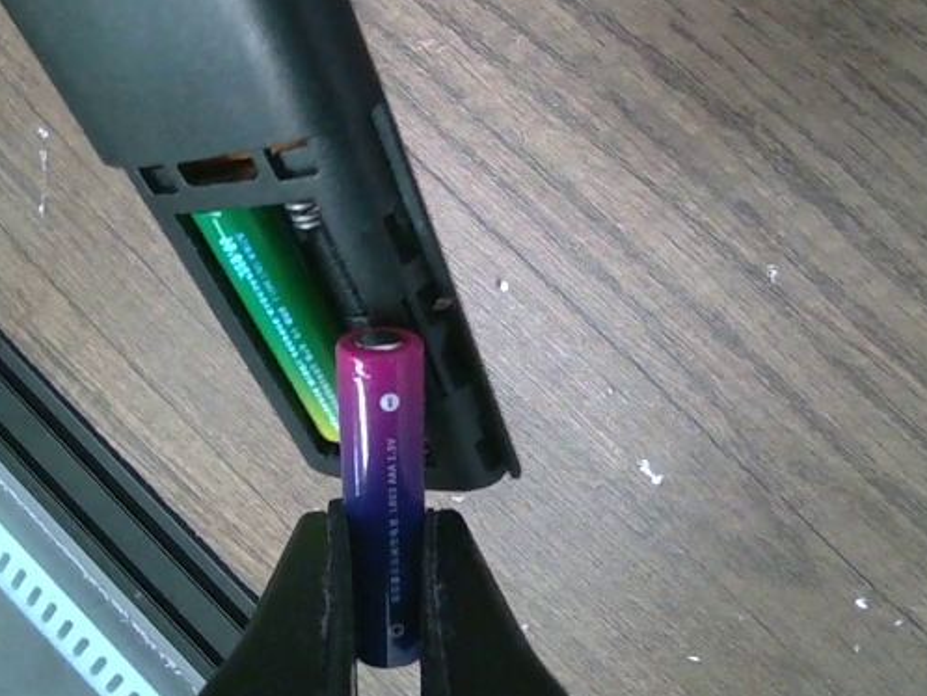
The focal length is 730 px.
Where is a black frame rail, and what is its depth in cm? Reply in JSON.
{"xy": [23, 460], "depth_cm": 31.4}
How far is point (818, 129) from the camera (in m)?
0.159
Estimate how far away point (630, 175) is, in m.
0.178
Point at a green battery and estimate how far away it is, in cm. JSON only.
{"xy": [274, 321], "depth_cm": 9.4}
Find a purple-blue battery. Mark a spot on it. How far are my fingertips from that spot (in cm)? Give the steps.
Where the fingertips would meet: pixel (419, 554), depth ≈ 9.5 cm
Purple-blue battery: pixel (380, 460), depth ≈ 8.3 cm
Forward = object depth - fingertip depth = 8.3 - 9.5 = -1.2 cm
Right of the fingertips ≈ -0.5 cm
Down from the fingertips ≈ -1.5 cm
Distance = √(forward² + right² + down²) = √((-1.2)² + (-0.5)² + (-1.5)²) = 2.0 cm
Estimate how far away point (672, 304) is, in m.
0.183
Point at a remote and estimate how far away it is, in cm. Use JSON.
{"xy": [170, 13], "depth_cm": 6.7}
